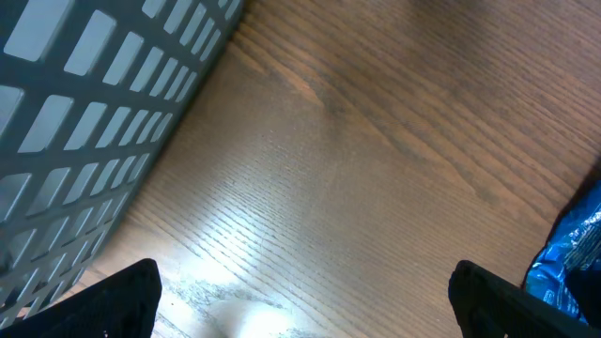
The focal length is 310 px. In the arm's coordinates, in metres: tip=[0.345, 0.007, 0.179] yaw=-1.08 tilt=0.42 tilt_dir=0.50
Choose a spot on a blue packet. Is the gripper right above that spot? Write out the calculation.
Blue packet: at (570, 253)
Spot straight below the gripper: (302, 197)
Error right in the image ≈ 0.241 m
Error up in the image ≈ -0.046 m
Image right, in the arm's axes = (cos(yaw), sin(yaw)) = (cos(-1.08), sin(-1.08)) = (0.471, -0.882)
Image up, in the arm's axes = (-sin(yaw), cos(yaw)) = (0.882, 0.471)
Move = error right · image right + error up · image up = 0.241 · (0.471, -0.882) + (-0.046) · (0.882, 0.471) = (0.073, -0.234) m
New position = tip + move = (0.345, 0.007) + (0.073, -0.234) = (0.418, -0.227) m
Length of the move = √(0.073² + (-0.234)²) = 0.245 m
Lined up (within 0.02 m)? 0.245 ≥ 0.02, so no
